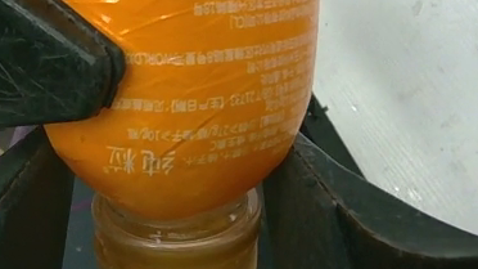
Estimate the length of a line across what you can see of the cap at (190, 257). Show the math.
Real size ≈ 3.6 cm
Endpoints: (98, 260), (256, 255)
Size in pixels = √((256 − 98)² + (260 − 255)²) = 158 px
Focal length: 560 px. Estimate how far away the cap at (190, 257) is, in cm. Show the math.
Distance from the camera = focal length × real size / size in pixels = 560 × 3.6 / 158 = 12.8 cm
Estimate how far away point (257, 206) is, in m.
0.13
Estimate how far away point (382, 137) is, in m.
0.44
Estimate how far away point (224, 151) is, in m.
0.10
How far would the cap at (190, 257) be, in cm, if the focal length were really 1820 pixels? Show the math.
Distance from the camera = focal length × real size / size in pixels = 1820 × 3.6 / 158 = 41.5 cm
